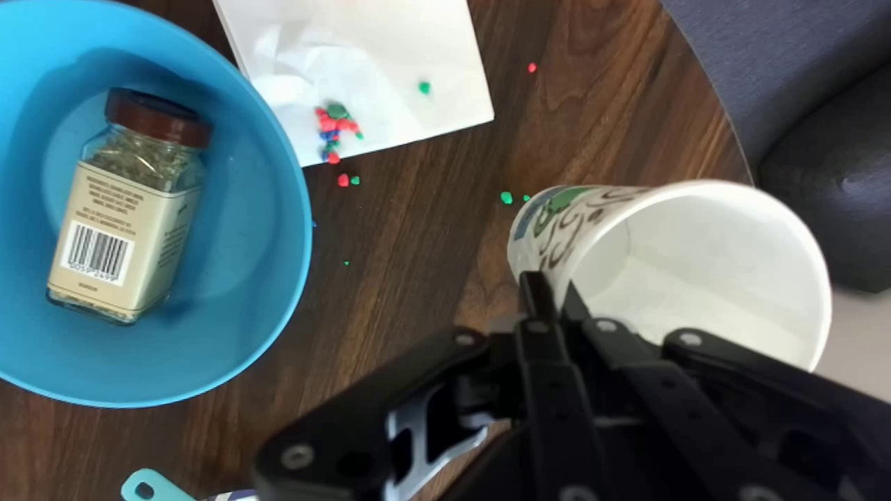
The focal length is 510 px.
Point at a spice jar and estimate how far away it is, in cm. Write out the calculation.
Pixel: (140, 169)
Opposite edges: (96, 314), (164, 99)
Size in pixels = √((164 − 96)² + (314 − 99)²) = 225 px
Actual size ≈ 10.8 cm
Depth = focal length × actual size / size in pixels = 510 × 10.8 / 225 = 24.5 cm
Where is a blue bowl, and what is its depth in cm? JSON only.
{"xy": [81, 46], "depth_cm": 22.2}
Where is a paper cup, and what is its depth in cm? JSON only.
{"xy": [685, 255], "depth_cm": 20.6}
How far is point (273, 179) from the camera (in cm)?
27.4
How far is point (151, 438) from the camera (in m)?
0.318
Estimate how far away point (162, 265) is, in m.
0.254
